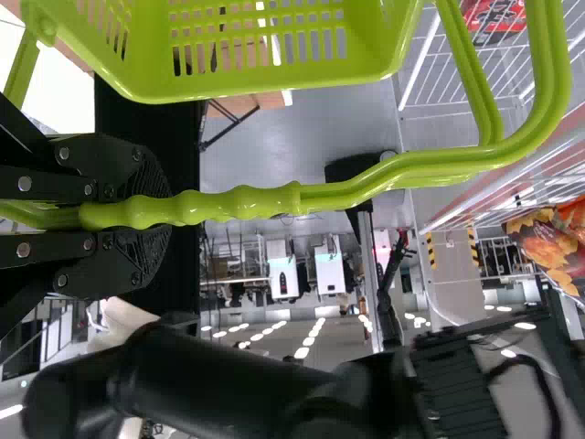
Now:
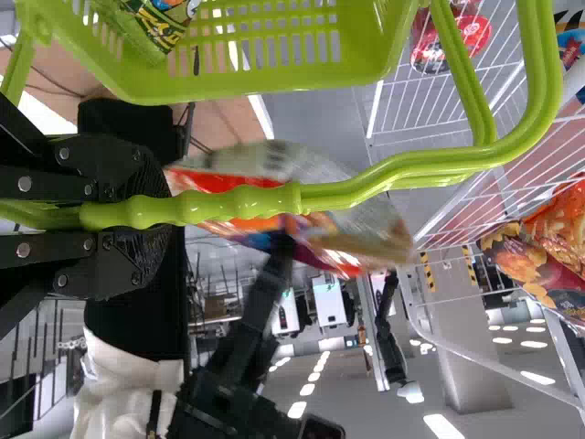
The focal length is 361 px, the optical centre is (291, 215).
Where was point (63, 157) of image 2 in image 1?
on the gripper
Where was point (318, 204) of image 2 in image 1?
moved
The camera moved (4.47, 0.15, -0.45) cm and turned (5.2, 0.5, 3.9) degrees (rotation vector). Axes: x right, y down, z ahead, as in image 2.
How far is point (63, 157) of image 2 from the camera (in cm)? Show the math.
In image 1: it moves with the camera, so can't triangulate
Estimated depth ≈ 12.8 cm
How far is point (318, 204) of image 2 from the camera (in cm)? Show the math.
In image 1: it moved, so can't triangulate
Estimated depth ≈ 15.0 cm
